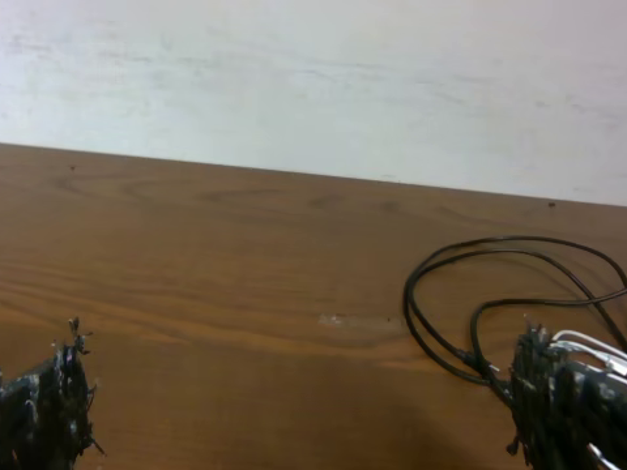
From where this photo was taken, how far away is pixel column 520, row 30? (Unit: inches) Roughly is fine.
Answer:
20 inches
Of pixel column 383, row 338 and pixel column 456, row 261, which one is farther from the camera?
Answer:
pixel column 456, row 261
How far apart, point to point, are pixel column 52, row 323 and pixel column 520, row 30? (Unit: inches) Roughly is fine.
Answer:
23 inches
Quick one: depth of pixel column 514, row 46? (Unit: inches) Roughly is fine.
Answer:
20 inches
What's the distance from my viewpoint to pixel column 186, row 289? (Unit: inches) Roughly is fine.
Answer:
15 inches
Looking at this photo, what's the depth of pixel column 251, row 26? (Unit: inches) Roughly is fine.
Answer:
20 inches
